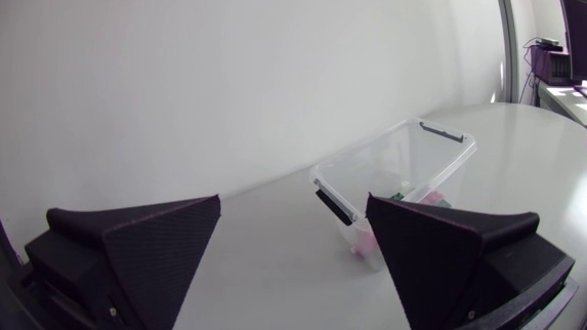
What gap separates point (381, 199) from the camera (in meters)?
0.09

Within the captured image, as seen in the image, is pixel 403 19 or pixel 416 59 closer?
pixel 403 19

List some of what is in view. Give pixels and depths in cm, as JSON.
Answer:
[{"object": "container", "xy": [400, 169], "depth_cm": 53.0}]

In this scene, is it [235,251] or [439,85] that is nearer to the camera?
[235,251]

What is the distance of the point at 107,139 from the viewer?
0.57m

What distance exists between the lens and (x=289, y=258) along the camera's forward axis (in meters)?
0.48

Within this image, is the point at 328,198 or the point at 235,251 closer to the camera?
the point at 328,198

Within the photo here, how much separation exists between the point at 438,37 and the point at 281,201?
34.40 inches

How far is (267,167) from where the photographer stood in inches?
29.65

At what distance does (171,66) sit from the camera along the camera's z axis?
544 mm

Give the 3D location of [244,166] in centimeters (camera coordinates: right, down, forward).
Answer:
(-15.7, 0.6, 73.1)

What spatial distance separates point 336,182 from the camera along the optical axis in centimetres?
44.3

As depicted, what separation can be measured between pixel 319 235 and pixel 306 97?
0.41m

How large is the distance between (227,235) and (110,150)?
481mm

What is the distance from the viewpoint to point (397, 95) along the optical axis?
30.02 inches

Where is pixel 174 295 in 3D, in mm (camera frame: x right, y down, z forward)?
(-42, 48, 65)

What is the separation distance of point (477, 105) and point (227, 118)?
100.5 centimetres

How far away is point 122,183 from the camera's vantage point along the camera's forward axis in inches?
25.47
